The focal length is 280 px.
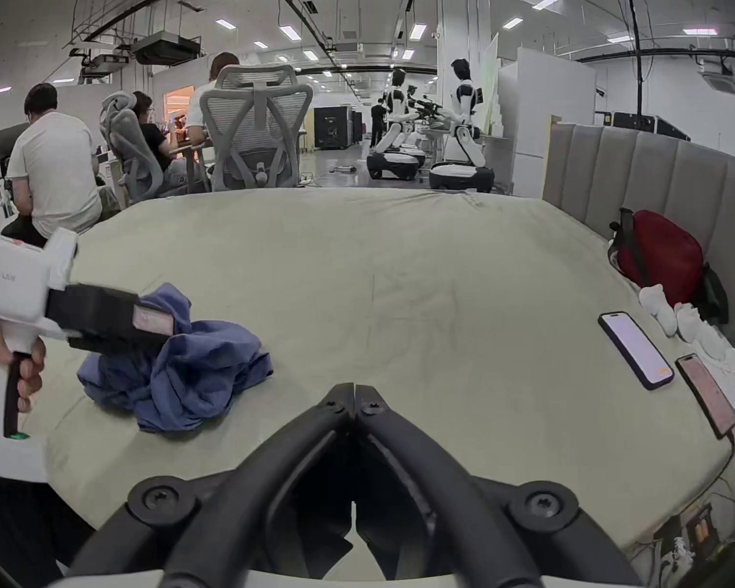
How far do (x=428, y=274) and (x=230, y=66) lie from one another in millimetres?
1133

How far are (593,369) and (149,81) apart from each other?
8.716m

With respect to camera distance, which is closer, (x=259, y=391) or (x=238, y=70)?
(x=259, y=391)

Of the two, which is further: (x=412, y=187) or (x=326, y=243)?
(x=412, y=187)

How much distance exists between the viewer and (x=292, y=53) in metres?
5.489

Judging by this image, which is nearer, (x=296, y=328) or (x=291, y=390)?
(x=291, y=390)

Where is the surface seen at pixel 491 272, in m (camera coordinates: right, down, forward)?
(0.233, -0.037, 0.485)

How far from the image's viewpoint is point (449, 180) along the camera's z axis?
260.1 cm

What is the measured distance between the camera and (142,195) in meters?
1.183

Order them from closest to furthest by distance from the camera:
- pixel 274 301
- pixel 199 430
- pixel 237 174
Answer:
1. pixel 199 430
2. pixel 274 301
3. pixel 237 174

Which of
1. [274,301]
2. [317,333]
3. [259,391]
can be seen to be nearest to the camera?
[259,391]

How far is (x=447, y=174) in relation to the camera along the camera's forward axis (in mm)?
2582

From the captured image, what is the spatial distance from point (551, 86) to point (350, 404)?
3.420 m

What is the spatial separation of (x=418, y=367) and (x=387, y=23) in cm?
842.9

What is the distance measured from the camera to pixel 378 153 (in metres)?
3.364

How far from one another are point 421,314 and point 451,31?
20.616ft

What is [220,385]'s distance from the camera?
0.230 meters

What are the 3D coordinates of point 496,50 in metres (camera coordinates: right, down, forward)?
(1.600, -2.862, 2.197)

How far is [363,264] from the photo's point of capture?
0.503 meters

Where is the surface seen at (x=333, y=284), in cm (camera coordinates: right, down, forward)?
(-5.5, -1.5, 44.5)

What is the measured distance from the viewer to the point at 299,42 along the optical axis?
5.184 meters

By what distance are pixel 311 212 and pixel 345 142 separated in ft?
20.891

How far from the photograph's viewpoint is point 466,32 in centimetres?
353.1
